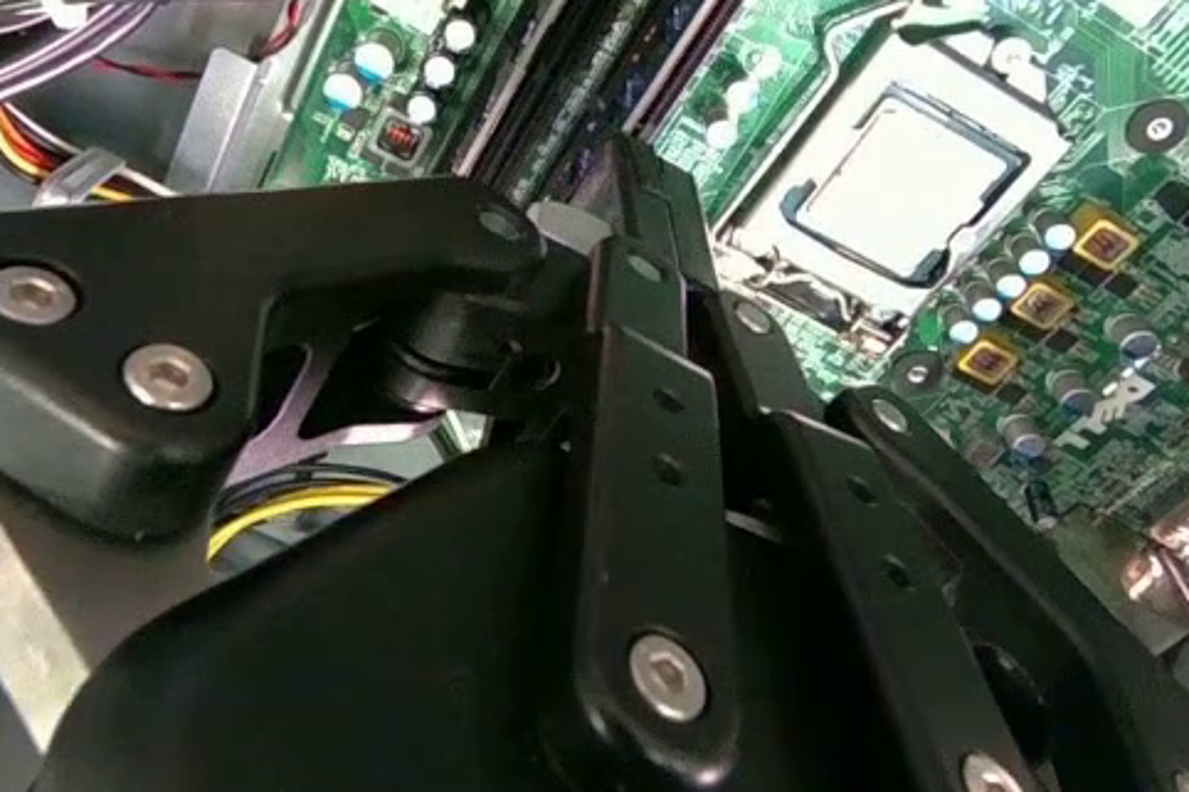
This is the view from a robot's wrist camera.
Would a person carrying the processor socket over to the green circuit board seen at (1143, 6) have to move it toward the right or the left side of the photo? Right
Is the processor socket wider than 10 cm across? No
